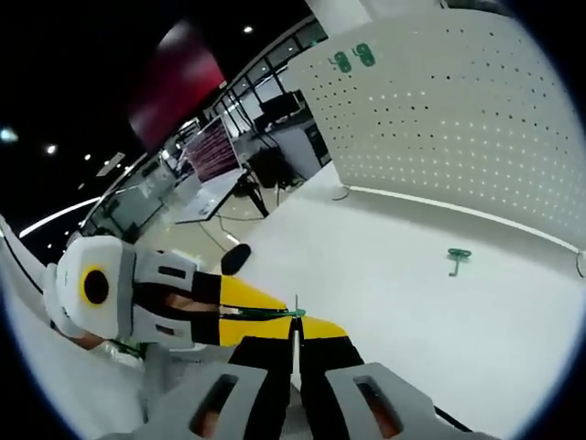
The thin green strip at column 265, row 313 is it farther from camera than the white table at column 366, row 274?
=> no
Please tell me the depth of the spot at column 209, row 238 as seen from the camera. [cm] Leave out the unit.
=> 264.0
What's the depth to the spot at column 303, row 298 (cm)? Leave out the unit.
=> 32.6
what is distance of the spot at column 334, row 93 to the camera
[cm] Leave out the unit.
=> 32.7
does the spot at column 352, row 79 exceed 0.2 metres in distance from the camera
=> yes
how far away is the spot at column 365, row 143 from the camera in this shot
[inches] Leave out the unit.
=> 14.6
